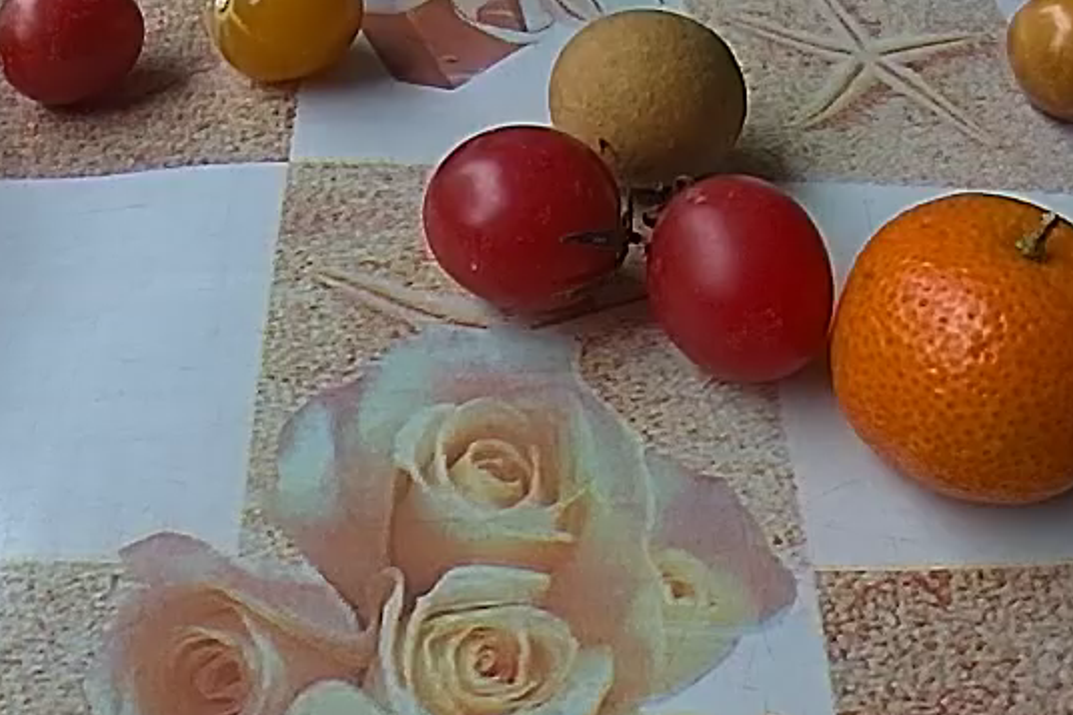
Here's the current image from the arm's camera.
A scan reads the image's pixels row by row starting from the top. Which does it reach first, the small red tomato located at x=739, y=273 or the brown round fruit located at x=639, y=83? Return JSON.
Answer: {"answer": "the brown round fruit"}
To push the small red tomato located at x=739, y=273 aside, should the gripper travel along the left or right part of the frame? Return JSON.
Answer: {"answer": "right"}
